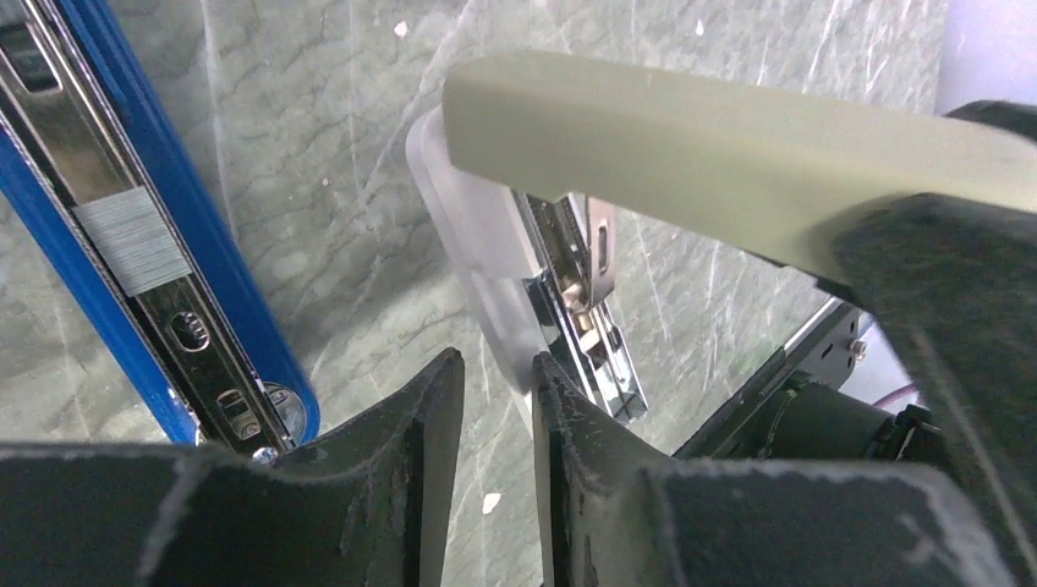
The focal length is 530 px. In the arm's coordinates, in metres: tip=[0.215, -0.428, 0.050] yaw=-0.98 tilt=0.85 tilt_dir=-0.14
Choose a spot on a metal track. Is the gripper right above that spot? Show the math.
Metal track: pixel (585, 306)
Where the gripper would land: (495, 358)
Gap right in the image ~ 0.016 m
Gap up in the image ~ 0.017 m
Image right, in the arm's axes = (cos(yaw), sin(yaw)) = (cos(-0.98), sin(-0.98)) = (0.557, -0.830)
Image up, in the arm's axes = (-sin(yaw), cos(yaw)) = (0.830, 0.557)
Move = gap right * image right + gap up * image up = 0.016 * (0.557, -0.830) + 0.017 * (0.830, 0.557) = (0.023, -0.004) m
Goal = tip + move = (0.215, -0.428) + (0.023, -0.004) = (0.238, -0.432) m
Distance to move = sqrt(0.023**2 + (-0.004)**2) = 0.023 m
Lined up (within 0.02 m)? 0.023 >= 0.02, so no
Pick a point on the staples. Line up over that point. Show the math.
Staples: pixel (129, 241)
Where the gripper would land: (495, 358)
Gap right in the image ~ -0.079 m
Gap up in the image ~ 0.040 m
Image right, in the arm's axes = (cos(yaw), sin(yaw)) = (cos(-0.98), sin(-0.98)) = (0.557, -0.830)
Image up, in the arm's axes = (-sin(yaw), cos(yaw)) = (0.830, 0.557)
Move = gap right * image right + gap up * image up = -0.079 * (0.557, -0.830) + 0.040 * (0.830, 0.557) = (-0.011, 0.088) m
Goal = tip + move = (0.215, -0.428) + (-0.011, 0.088) = (0.204, -0.340) m
Distance to move = sqrt((-0.011)**2 + 0.088**2) = 0.089 m
Lined up before the move (within 0.02 m)? 0.089 >= 0.02, so no
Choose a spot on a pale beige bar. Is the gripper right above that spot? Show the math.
Pale beige bar: pixel (735, 159)
Where the gripper would land: (495, 358)
Gap right in the image ~ -0.008 m (as if seen from straight overhead; perspective puts the point's pixel right of the landing spot)
Gap up in the image ~ 0.057 m
Image right, in the arm's axes = (cos(yaw), sin(yaw)) = (cos(-0.98), sin(-0.98)) = (0.557, -0.830)
Image up, in the arm's axes = (-sin(yaw), cos(yaw)) = (0.830, 0.557)
Move = gap right * image right + gap up * image up = -0.008 * (0.557, -0.830) + 0.057 * (0.830, 0.557) = (0.043, 0.038) m
Goal = tip + move = (0.215, -0.428) + (0.043, 0.038) = (0.258, -0.390) m
Distance to move = sqrt(0.043**2 + 0.038**2) = 0.057 m
Lined up (within 0.02 m)? 0.057 >= 0.02, so no
